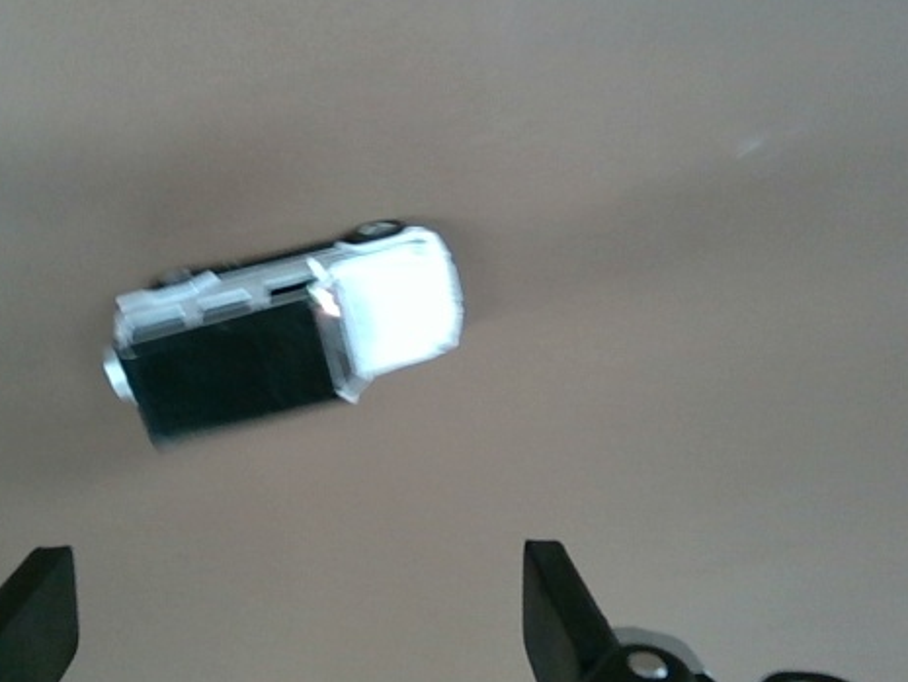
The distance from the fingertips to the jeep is 4.2 inches.
